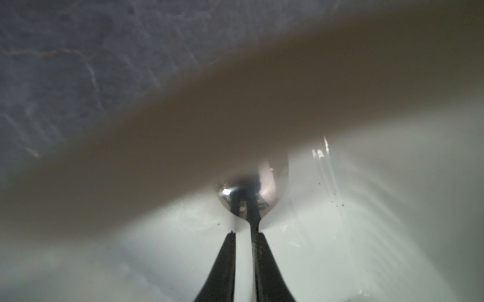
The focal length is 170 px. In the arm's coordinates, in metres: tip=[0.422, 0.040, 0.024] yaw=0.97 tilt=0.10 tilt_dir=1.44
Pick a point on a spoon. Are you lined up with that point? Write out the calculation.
Spoon: pixel (249, 193)
Where the gripper would land: (241, 226)
Offset right in the image ~ 0.005 m
Offset up in the image ~ 0.023 m
Image right, in the arm's axes = (cos(yaw), sin(yaw)) = (cos(0.97), sin(0.97)) = (0.565, 0.825)
Image up, in the arm's axes = (-sin(yaw), cos(yaw)) = (-0.825, 0.565)
Move = offset right * image right + offset up * image up = 0.005 * (0.565, 0.825) + 0.023 * (-0.825, 0.565) = (-0.016, 0.017) m
Target = tip + move = (0.422, 0.040) + (-0.016, 0.017) = (0.406, 0.057) m
Length of the move = sqrt((-0.016)**2 + 0.017**2) = 0.023 m
Lined up (within 0.02 m)? 0.023 >= 0.02, so no
